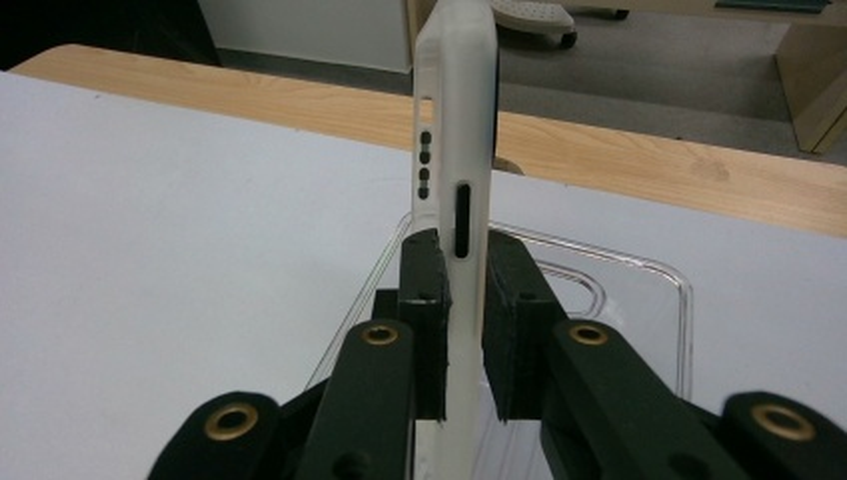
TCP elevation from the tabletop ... 99 mm.
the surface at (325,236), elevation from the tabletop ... 0 mm.
